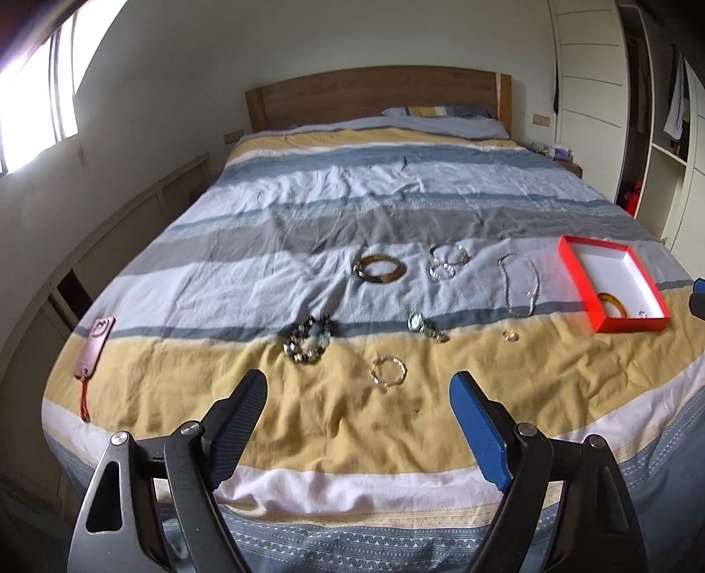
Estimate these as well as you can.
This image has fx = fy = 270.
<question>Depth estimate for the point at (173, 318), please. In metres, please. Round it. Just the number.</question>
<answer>0.38</answer>
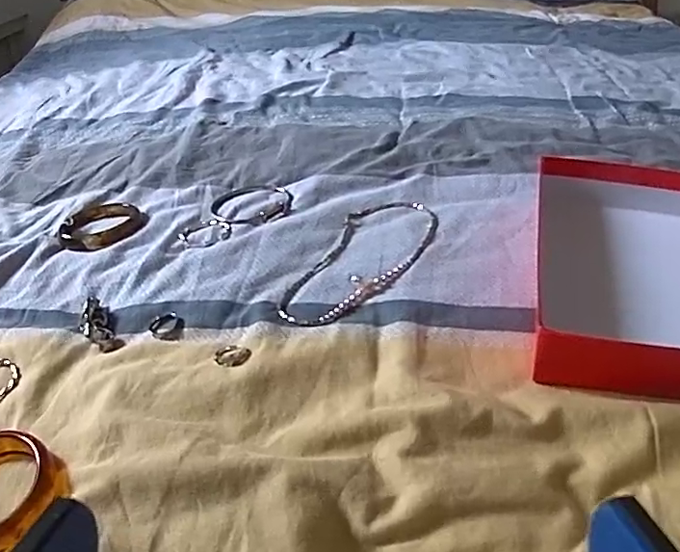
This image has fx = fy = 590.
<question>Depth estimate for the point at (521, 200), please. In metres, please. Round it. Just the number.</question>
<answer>0.47</answer>
